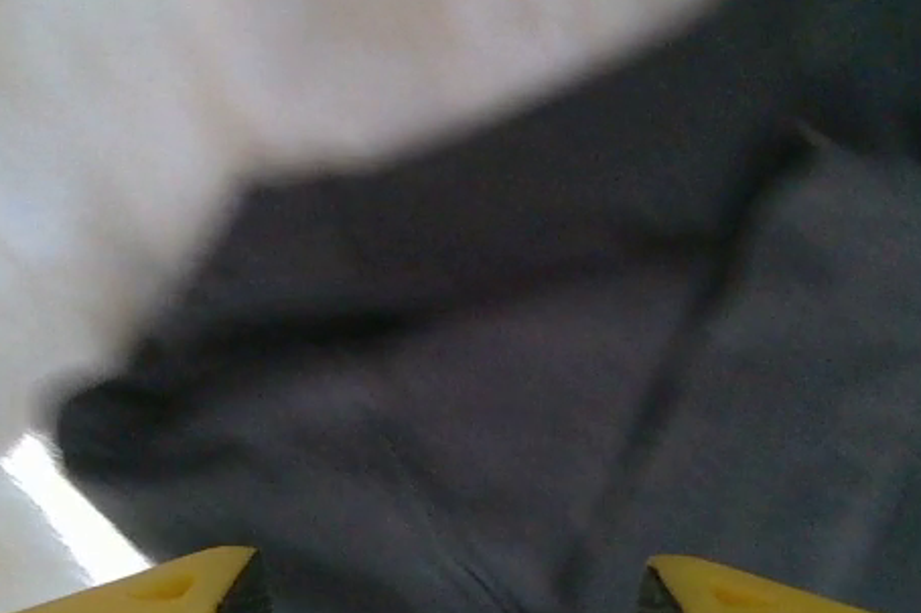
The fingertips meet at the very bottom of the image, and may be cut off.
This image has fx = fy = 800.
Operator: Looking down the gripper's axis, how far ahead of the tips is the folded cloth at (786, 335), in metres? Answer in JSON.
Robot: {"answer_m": 0.107}
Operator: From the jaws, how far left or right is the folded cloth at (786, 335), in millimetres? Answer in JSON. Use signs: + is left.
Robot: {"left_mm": -83}
